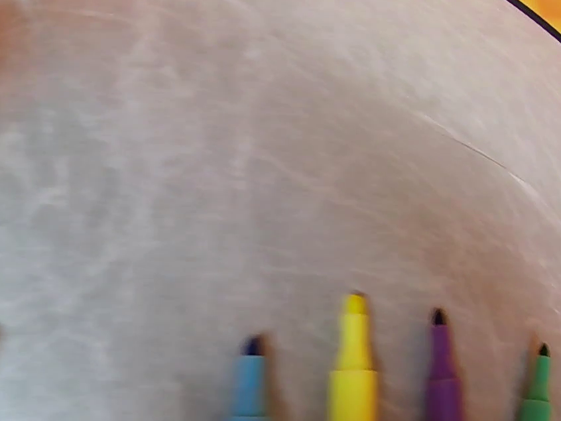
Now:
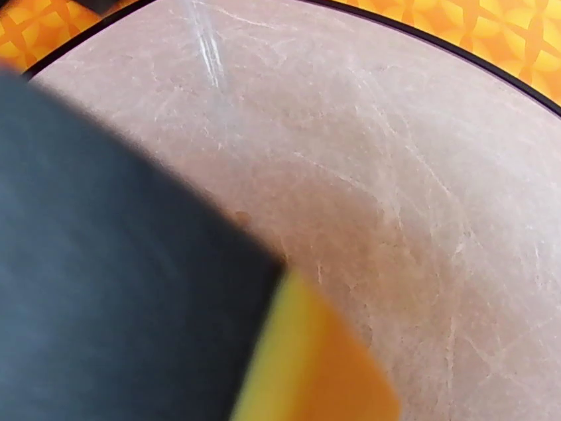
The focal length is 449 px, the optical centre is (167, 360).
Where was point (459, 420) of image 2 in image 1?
[270, 273]
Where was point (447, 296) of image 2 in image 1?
[233, 110]
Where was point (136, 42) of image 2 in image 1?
out of view
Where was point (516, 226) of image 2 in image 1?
[341, 27]
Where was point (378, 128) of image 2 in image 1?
out of view
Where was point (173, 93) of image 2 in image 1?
out of view
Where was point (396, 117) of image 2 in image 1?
out of view
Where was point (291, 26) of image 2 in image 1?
out of view
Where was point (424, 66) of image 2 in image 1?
out of view
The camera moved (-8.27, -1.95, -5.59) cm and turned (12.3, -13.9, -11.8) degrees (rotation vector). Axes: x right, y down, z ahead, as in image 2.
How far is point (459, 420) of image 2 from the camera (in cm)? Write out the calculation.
Match in image 1: (270, 273)
Lens distortion: too large to triangulate
Estimated depth ≈ 20.2 cm
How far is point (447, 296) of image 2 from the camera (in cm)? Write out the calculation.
Match in image 1: (233, 110)
Lens distortion: too large to triangulate
Estimated depth ≈ 22.8 cm
